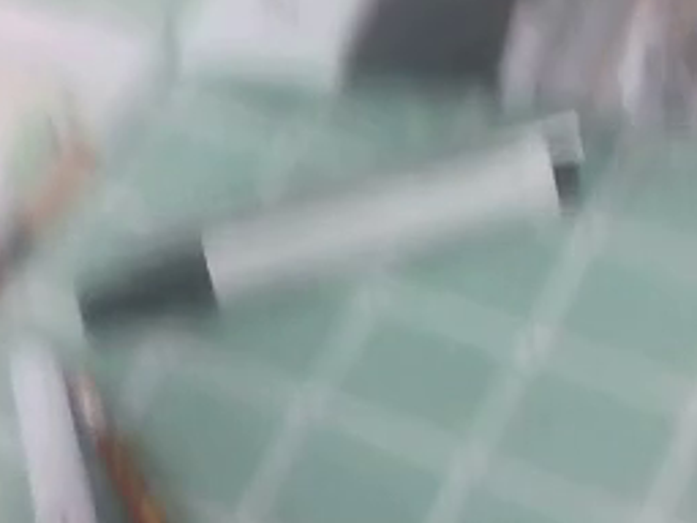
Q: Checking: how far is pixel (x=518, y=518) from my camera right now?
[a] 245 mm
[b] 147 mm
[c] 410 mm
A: [c] 410 mm
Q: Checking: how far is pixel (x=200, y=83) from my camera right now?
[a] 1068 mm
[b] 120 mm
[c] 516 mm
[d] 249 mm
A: [c] 516 mm
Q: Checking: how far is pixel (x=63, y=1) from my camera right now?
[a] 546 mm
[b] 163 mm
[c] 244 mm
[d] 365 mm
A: [a] 546 mm
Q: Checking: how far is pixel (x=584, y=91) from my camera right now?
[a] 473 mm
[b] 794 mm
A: [a] 473 mm
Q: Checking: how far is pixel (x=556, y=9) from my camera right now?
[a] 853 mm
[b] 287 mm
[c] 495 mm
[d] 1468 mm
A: [c] 495 mm
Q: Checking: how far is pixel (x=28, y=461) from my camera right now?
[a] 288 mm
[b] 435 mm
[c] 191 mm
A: [b] 435 mm
